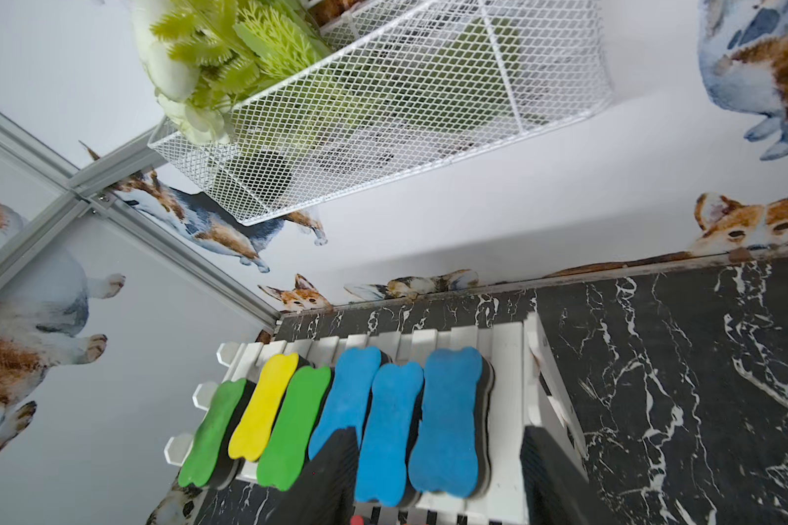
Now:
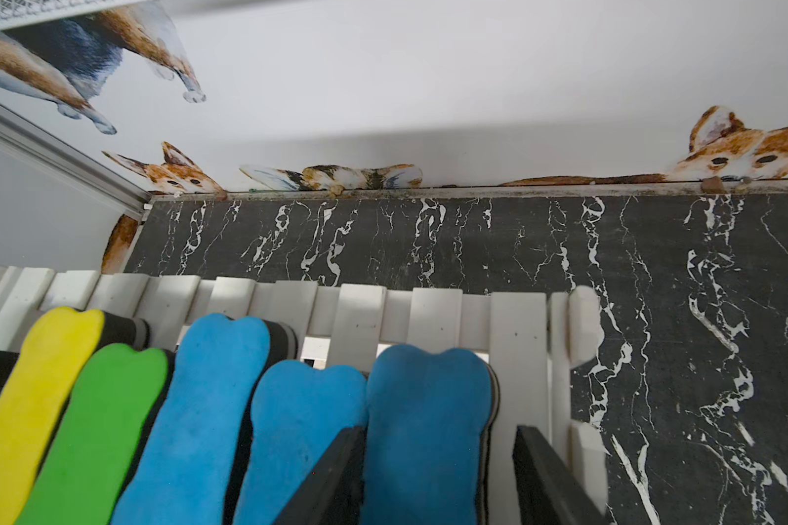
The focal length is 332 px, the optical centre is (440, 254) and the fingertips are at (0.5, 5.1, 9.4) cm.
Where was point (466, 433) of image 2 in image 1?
[469, 383]
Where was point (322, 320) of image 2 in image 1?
[403, 352]
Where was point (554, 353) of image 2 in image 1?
[524, 353]
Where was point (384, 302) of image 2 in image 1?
[436, 338]
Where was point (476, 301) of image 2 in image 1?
[485, 331]
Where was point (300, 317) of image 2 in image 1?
[392, 352]
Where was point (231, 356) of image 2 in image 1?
[362, 365]
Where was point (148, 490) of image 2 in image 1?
[326, 428]
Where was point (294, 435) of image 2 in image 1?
[390, 396]
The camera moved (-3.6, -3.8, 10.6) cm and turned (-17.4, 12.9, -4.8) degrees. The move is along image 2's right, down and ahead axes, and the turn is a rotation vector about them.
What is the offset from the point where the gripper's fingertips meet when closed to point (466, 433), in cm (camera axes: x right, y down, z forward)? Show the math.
Same point in image 1: (469, 383)
Lens distortion: small
Without the rotation = (469, 383) rotated by (17.4, -12.9, 4.8) degrees = (388, 275)
Shift in y = 275 - 433 = -158 px
Pixels from centre = 275 - 254 = 21 px
Depth = (focal length × move down - pixels from centre × move ahead) / shift = (332 × (-3.8) - 21 × 10.6) / (-158) = (-1261.6 - 222.6) / (-158) = -1484.2 / (-158) = 9.4 cm
Right of the camera ≈ 0.7 cm
Down from the camera ≈ 4.7 cm
From the fingertips = (right, down, depth) - fingertips = (0.7, 4.7, 9.4) - (0.5, 5.1, 9.4) = (0.2, -0.4, 0.0) cm
Between the fingers? yes
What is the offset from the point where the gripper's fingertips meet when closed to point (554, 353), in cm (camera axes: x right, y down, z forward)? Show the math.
Same point in image 1: (524, 353)
Lens distortion: small
Without the rotation = (524, 353) rotated by (17.4, -12.9, 4.8) degrees = (441, 251)
Shift in x = 441 - 554 = -113 px
Pixels from centre = 441 - 440 = 1 px
Depth = (focal length × move right - pixels from centre × move ahead) / shift = (332 × (-3.6) - 1 × 10.6) / (-113) = (-1195.2 - 10.6) / (-113) = -1205.8 / (-113) = 10.7 cm
Right of the camera ≈ 3.7 cm
Down from the camera ≈ 3.0 cm
From the fingertips = (right, down, depth) - fingertips = (3.7, 3.0, 10.7) - (0.5, 5.1, 9.4) = (3.2, -2.1, 1.3) cm
Between the fingers? no
